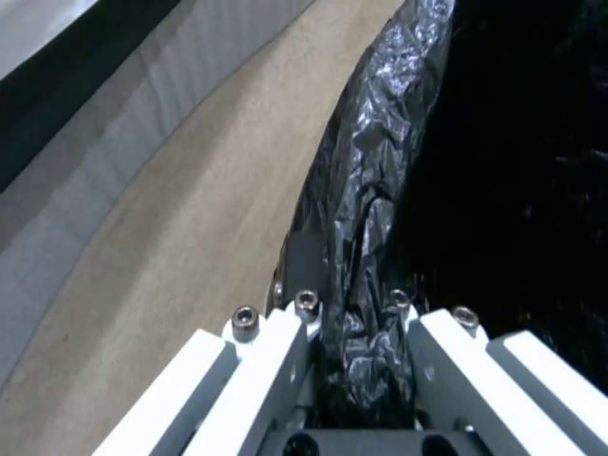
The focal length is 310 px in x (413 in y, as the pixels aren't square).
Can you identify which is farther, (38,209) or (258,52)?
(258,52)

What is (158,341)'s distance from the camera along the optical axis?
1.437 ft

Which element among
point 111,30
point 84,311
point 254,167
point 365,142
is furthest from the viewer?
point 254,167

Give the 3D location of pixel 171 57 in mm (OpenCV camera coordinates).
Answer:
(-220, -209, 507)

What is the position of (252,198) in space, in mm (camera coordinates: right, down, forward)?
(-91, -37, 542)

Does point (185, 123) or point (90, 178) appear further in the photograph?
point (185, 123)

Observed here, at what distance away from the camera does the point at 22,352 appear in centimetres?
41.8

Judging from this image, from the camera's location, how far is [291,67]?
686 mm

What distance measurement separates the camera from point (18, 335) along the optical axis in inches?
15.94

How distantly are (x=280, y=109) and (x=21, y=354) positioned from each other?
19.93 inches

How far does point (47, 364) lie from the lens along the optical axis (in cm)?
41.8

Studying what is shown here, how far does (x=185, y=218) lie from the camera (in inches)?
20.44

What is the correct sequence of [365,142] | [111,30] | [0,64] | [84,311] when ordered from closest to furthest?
[365,142]
[0,64]
[111,30]
[84,311]

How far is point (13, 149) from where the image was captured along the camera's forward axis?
299 millimetres

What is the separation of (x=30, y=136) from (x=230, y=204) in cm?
27.4

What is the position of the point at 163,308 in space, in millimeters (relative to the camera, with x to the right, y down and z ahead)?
(-210, 91, 457)

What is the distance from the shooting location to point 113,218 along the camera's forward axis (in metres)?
0.512

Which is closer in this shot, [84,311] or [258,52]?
[84,311]

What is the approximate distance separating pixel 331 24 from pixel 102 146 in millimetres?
551

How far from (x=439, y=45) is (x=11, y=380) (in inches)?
22.33

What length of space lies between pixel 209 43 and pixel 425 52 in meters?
0.526

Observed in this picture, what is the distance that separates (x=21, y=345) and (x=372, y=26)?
817mm

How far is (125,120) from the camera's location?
0.478m
